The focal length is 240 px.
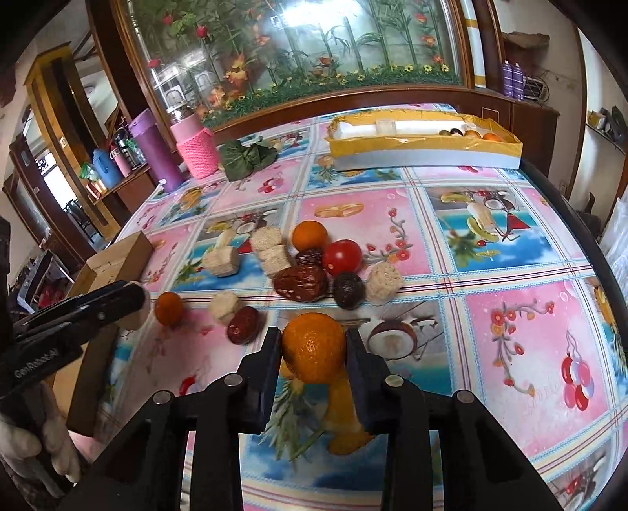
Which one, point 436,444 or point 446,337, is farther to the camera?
point 446,337

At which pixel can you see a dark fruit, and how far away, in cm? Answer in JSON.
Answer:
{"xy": [348, 290], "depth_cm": 16.0}

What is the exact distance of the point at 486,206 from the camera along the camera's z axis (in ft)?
0.667

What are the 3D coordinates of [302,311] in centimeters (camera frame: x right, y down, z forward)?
(-0.6, 3.1, 18.3)

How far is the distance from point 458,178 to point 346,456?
30.8 cm

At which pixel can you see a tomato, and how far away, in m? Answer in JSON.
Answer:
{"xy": [342, 258], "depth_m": 0.177}

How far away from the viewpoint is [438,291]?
0.528 ft

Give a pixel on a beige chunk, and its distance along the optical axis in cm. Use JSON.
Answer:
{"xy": [224, 309], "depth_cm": 18.4}

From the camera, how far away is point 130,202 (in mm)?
1375

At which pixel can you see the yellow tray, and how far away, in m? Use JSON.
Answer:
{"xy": [424, 151], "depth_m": 0.259}

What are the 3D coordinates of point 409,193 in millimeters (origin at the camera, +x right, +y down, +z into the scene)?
(111, -86, 244)

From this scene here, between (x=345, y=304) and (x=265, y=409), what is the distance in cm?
10.5

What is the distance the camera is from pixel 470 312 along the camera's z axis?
14.2 centimetres

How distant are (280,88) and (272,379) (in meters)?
1.422

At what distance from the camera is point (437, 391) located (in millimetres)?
117

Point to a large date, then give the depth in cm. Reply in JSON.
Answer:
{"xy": [300, 283], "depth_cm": 17.3}

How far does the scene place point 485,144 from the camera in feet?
0.731

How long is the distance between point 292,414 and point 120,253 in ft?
1.248

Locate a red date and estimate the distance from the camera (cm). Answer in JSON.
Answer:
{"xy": [243, 325], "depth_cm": 16.7}

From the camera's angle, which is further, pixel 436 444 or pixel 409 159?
pixel 409 159

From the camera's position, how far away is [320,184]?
0.303 meters

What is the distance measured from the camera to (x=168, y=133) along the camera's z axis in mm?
1160

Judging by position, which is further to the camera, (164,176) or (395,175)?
(164,176)
